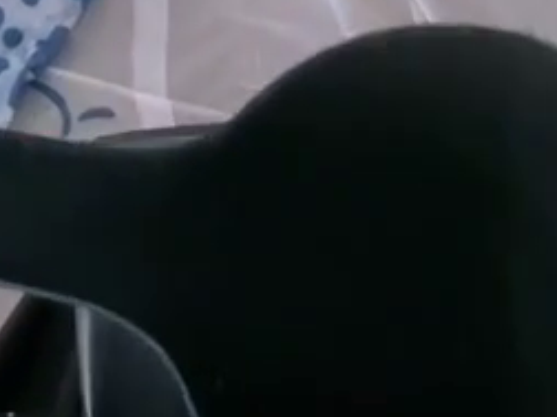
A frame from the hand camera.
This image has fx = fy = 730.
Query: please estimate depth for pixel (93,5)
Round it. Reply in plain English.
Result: It's roughly 21 cm from the lens.
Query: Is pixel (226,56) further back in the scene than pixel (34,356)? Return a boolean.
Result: True
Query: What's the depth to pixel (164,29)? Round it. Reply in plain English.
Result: About 21 cm.
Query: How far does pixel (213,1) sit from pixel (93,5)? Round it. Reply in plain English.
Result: Around 3 cm.
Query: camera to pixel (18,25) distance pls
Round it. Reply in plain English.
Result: About 20 cm.
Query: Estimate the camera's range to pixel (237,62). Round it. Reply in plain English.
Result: Around 20 cm.
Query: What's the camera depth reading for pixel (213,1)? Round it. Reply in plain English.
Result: Depth: 21 cm.
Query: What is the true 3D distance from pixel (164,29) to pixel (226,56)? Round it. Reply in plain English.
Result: ~2 cm
